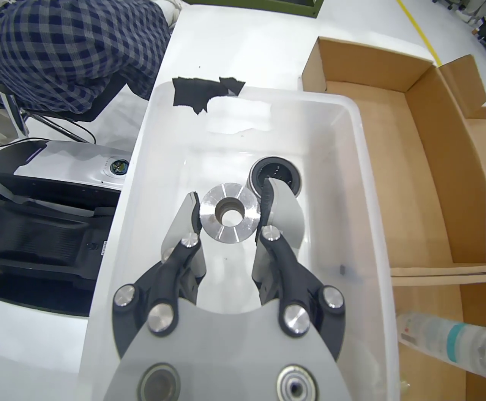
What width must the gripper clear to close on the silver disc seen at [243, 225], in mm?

Looks like 36 mm.

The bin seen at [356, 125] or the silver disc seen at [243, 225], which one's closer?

That would be the silver disc.

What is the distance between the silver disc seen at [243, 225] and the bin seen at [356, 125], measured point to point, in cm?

My estimate is 14.7 cm.

